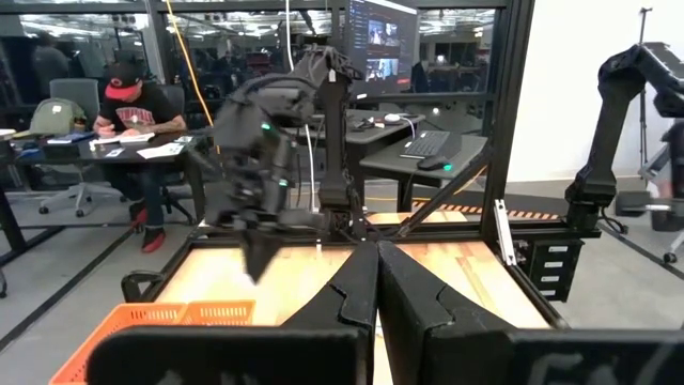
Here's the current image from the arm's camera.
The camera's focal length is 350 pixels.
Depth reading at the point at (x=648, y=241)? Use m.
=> 2.34 m
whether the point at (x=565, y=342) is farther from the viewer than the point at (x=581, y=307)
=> no
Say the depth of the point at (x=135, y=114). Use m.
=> 2.23 m
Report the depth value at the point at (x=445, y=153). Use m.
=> 1.23 m
